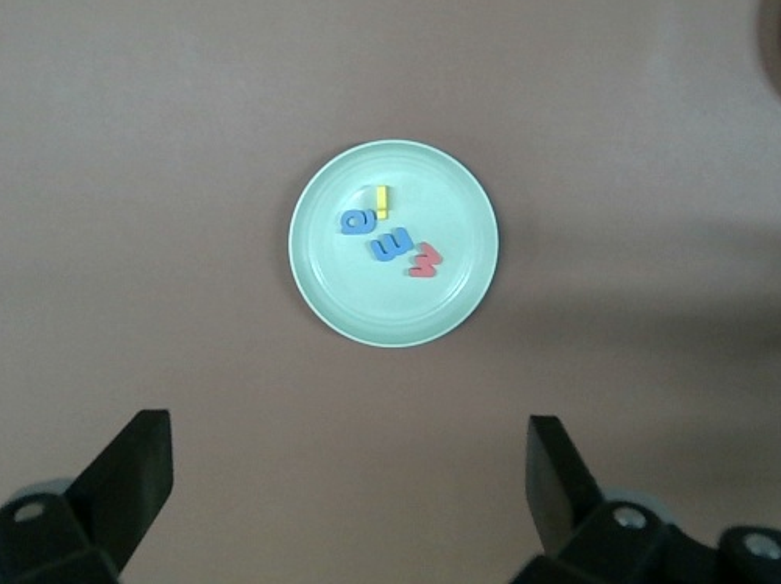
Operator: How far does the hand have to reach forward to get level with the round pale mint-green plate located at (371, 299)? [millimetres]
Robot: 432 mm
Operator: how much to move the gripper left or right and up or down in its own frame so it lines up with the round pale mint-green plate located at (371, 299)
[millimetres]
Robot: left 7 mm, then down 58 mm
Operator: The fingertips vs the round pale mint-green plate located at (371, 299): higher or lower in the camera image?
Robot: lower
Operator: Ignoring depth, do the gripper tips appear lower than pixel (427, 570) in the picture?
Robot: no
